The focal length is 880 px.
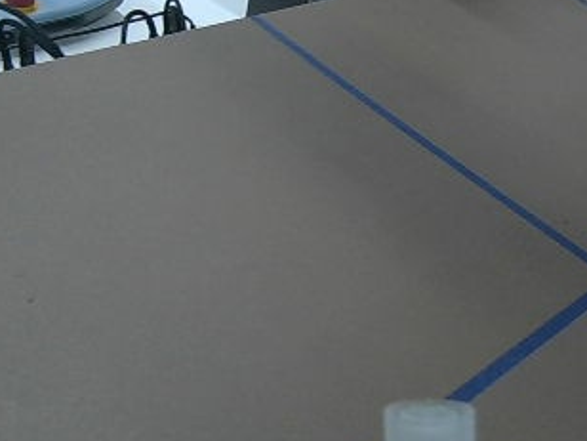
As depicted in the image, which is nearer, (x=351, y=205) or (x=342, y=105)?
(x=351, y=205)

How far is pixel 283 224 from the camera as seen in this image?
58.1 cm

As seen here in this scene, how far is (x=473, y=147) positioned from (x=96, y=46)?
41.7cm

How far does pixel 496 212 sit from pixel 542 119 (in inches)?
6.34

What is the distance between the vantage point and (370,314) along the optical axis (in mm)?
530

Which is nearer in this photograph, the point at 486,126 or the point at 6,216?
the point at 6,216

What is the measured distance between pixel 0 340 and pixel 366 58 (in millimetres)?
427

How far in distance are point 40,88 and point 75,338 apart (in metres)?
0.243

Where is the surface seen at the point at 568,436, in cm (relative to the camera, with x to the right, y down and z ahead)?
(15.0, 11.8, 48.1)

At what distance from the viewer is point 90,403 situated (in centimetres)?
44.9

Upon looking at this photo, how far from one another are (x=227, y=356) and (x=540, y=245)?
0.810ft

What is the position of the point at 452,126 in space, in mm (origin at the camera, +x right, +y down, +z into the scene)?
(130, -76, 712)

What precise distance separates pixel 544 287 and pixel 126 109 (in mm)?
320

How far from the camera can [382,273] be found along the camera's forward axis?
0.559m

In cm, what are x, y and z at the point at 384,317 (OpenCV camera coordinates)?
(5.4, 5.8, 52.9)

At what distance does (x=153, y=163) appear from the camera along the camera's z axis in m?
0.608

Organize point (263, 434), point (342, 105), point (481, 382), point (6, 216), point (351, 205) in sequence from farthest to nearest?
1. point (342, 105)
2. point (351, 205)
3. point (6, 216)
4. point (481, 382)
5. point (263, 434)

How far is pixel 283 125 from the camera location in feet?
2.200

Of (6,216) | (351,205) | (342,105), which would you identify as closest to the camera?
(6,216)

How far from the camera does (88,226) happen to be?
1.799 ft

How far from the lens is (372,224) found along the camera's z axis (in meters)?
0.597

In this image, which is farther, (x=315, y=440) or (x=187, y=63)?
(x=187, y=63)

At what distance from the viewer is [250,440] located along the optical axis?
44.8 cm
